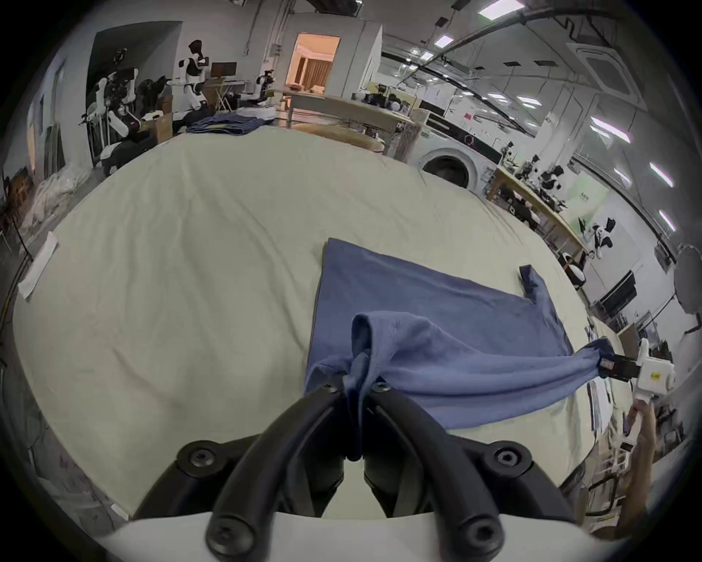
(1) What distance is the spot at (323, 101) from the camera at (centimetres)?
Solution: around 96.6 centimeters
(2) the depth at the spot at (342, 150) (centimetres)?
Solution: around 65.9 centimeters
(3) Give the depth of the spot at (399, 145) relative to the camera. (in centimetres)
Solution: around 122.3 centimeters
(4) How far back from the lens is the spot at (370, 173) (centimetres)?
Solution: around 55.8 centimeters
